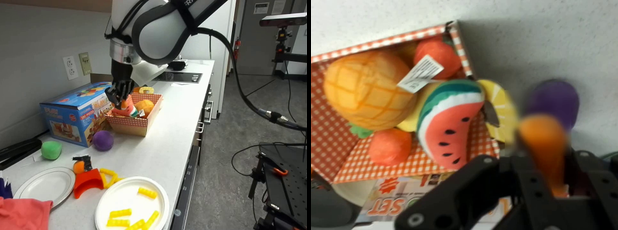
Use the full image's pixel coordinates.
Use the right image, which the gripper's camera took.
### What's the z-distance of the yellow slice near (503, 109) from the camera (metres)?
Approximately 0.217 m.

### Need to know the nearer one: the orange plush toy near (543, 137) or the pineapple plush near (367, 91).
The orange plush toy.

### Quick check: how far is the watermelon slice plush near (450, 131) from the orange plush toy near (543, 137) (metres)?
Approximately 0.106 m.

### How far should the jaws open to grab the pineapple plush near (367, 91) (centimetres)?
Approximately 6.5 cm.

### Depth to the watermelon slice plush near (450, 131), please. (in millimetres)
Approximately 223 mm.

